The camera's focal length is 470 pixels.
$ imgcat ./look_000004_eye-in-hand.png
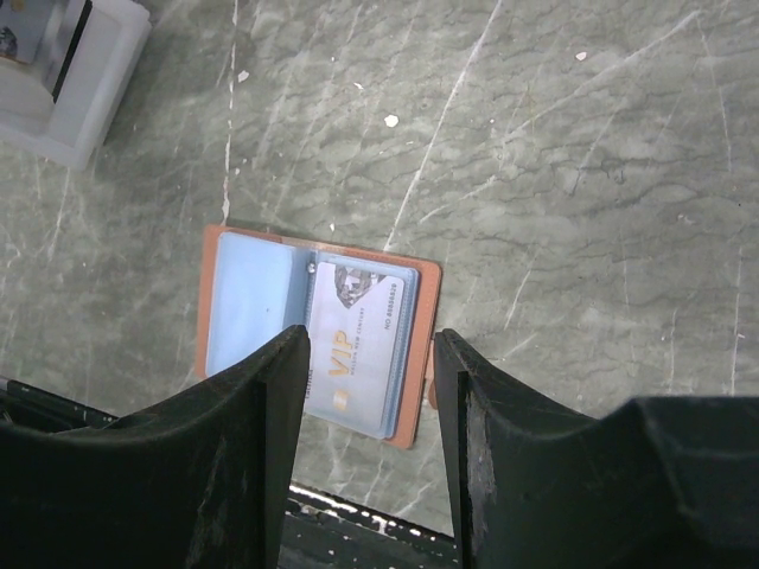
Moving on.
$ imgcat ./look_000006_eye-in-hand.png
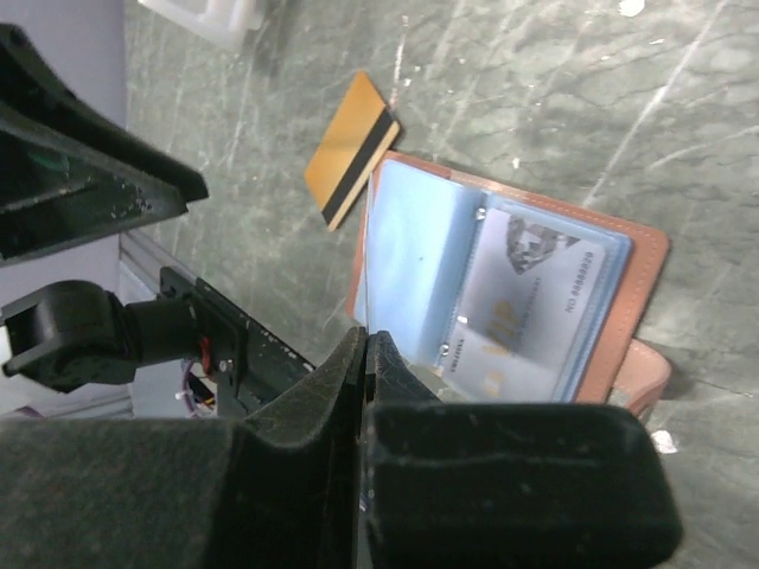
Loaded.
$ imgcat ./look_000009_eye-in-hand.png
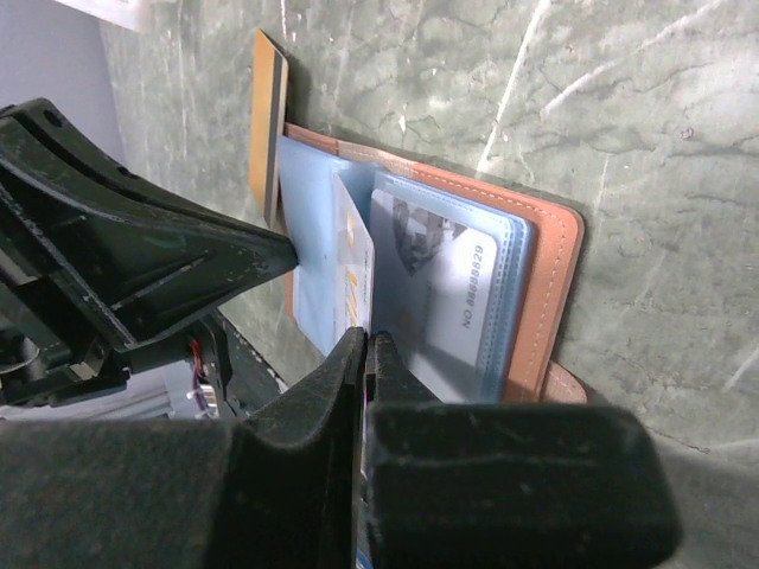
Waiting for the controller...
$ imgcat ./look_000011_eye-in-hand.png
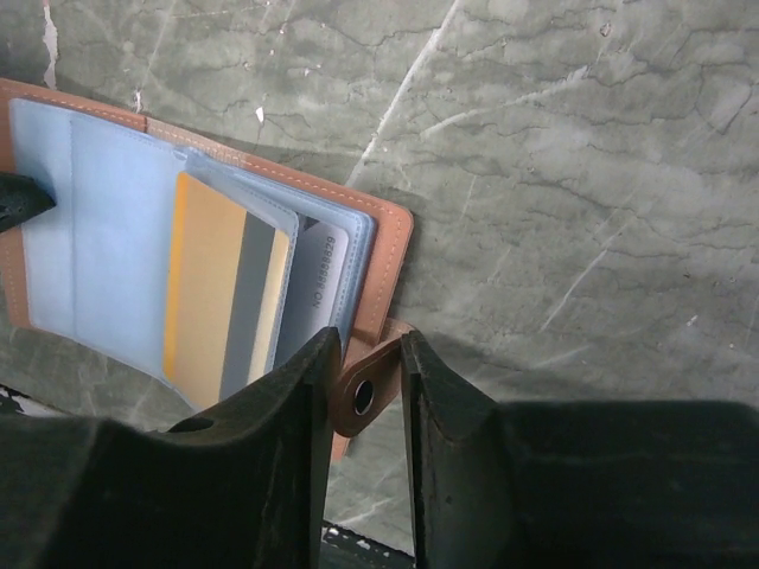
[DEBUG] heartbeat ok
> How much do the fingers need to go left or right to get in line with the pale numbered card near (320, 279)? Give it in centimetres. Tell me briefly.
About 1.9 cm to the left, I think.
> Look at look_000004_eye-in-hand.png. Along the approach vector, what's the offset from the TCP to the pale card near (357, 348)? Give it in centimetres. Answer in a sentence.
It's 5.3 cm.
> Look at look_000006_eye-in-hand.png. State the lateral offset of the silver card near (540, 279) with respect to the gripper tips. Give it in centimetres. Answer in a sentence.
That's 6.4 cm to the right.
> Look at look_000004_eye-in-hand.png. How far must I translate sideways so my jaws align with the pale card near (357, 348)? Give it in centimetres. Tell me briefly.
Approximately 1.4 cm to the left.
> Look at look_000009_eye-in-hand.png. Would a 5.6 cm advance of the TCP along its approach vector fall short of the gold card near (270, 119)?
yes
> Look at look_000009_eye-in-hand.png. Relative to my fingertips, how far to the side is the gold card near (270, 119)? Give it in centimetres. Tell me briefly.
Around 5.3 cm to the left.
